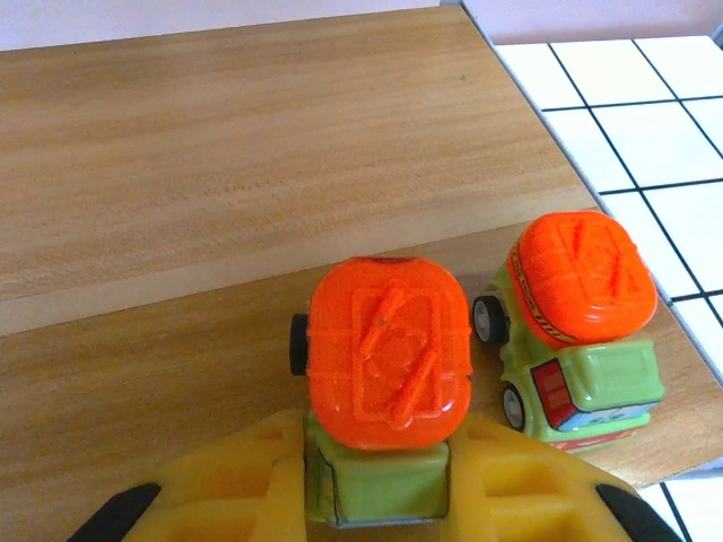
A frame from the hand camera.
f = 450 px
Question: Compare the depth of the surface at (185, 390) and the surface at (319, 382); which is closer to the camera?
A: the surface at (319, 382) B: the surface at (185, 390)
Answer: A

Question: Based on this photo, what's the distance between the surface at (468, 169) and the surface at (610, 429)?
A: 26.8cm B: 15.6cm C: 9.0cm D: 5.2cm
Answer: C

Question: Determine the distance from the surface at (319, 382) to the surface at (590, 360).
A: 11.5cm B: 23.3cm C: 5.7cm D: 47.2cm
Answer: C

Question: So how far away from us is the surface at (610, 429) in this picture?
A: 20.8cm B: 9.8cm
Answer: B

